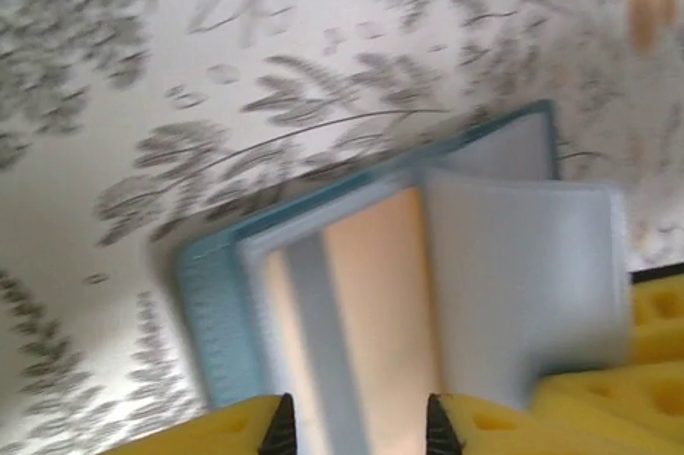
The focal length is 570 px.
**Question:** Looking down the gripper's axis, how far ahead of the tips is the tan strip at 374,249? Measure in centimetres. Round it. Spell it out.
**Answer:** six centimetres

